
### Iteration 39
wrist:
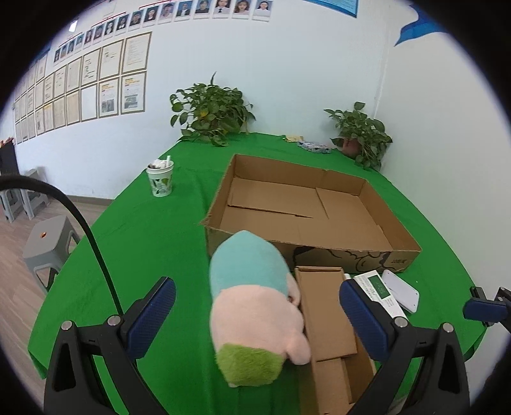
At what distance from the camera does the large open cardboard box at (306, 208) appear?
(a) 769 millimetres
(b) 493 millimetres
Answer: (b)
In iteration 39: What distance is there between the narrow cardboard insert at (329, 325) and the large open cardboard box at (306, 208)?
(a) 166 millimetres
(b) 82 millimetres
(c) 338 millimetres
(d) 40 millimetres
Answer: (c)
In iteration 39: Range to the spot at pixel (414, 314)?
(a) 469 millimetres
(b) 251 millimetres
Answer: (b)

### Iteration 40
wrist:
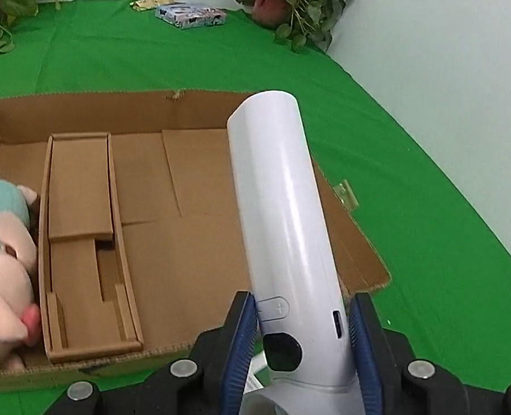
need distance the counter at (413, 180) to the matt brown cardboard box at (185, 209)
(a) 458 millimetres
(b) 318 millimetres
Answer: (a)

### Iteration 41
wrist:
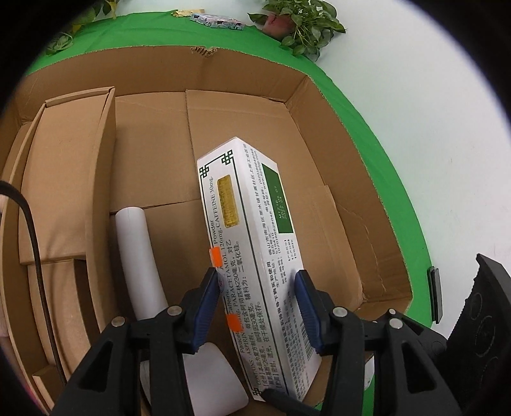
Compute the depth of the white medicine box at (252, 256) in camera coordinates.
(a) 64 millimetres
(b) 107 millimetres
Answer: (b)
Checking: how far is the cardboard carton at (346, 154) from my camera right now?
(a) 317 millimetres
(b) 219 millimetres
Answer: (b)
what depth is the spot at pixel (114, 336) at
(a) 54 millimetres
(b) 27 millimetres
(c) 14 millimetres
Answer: (a)
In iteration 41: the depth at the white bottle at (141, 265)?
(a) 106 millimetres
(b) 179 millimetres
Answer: (a)
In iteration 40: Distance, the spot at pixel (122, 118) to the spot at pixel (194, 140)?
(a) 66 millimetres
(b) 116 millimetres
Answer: (b)
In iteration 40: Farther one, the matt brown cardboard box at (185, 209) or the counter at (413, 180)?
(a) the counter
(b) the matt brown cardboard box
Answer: (a)
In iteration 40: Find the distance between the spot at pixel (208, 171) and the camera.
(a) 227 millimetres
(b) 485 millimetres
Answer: (b)
